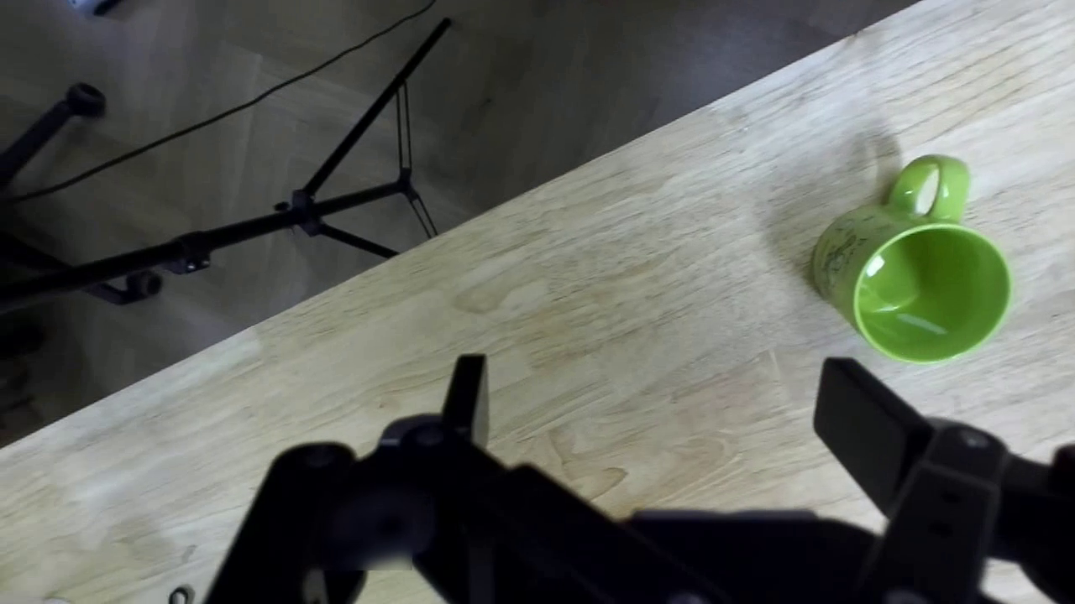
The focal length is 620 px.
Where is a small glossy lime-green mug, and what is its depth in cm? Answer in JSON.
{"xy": [933, 285], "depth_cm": 42.5}
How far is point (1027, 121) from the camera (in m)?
0.408
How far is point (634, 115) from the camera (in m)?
1.115
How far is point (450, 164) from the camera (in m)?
1.198
